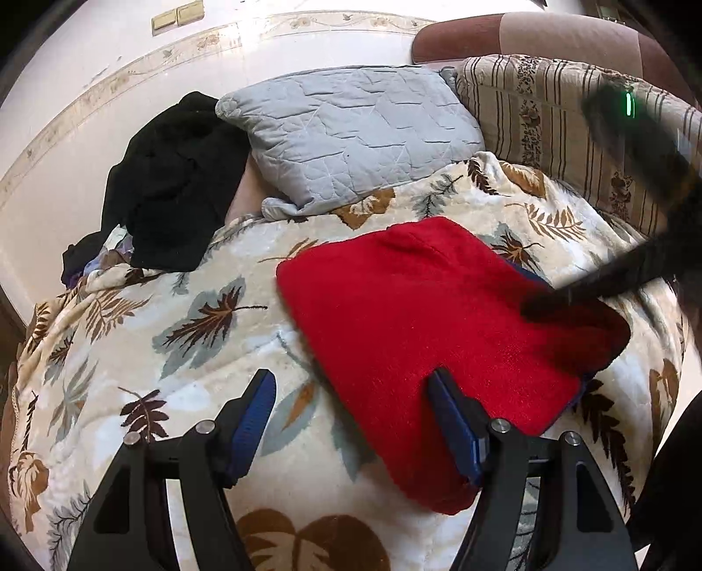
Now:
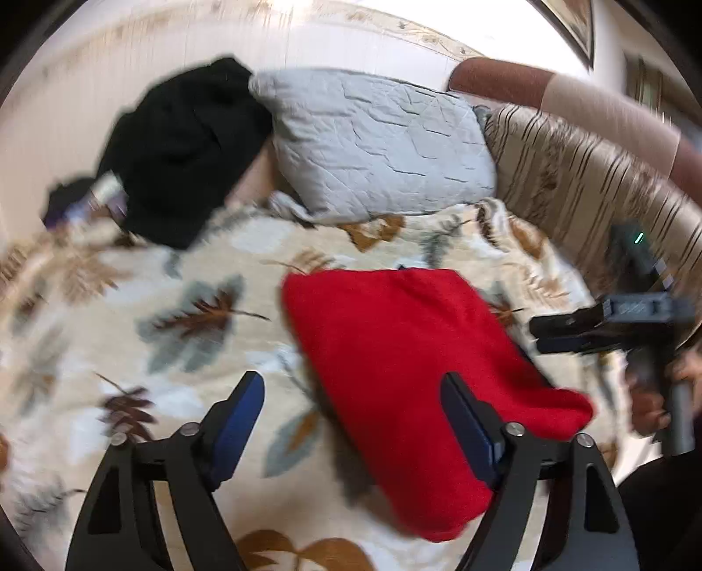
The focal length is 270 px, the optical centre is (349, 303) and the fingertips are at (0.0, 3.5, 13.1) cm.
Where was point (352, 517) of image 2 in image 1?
[354, 489]
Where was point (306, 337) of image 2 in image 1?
[299, 314]
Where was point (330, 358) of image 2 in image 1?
[323, 328]
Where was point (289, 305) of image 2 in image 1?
[282, 289]
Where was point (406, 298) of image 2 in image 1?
[390, 254]
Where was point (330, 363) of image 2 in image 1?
[323, 333]
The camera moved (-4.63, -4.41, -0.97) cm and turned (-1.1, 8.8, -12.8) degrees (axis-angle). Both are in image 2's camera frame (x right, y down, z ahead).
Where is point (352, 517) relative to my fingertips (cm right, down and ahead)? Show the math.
Same point in image 1: (354, 489)
Lens distortion: too large to triangulate
Estimated depth ~ 15.1 cm
Right of the camera ~ 0.2 cm
Down from the camera ~ 15.6 cm
From the fingertips = (right, down, depth) - fingertips = (0.2, 15.6, 15.1) - (0.0, 3.5, 13.1) = (0.2, 12.1, 2.0) cm
Is that point where the fingertips would close? no
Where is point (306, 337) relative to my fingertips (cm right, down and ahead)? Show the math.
Same point in image 1: (299, 314)
Lens distortion: small
Without the rotation = (299, 314) rotated by (1.1, -8.8, 12.8) degrees = (254, 293)
Parallax in x = 254 - 306 = -52 px
Pixels from centre = 254 - 349 = -95 px
Depth = (focal length * move right - pixels from centre * move ahead) / parallax = (270 * (-4.63) - (-95) * (-0.97)) / (-52) = (-1250.1 - 92.15) / (-52) = -1342.25 / (-52) = 25.8 cm
Right of the camera ~ -4.2 cm
Down from the camera ~ 3.4 cm
From the fingertips = (right, down, depth) - fingertips = (-4.2, 3.4, 25.8) - (0.0, 3.5, 13.1) = (-4.2, -0.1, 12.7) cm
Is that point where the fingertips would close? no
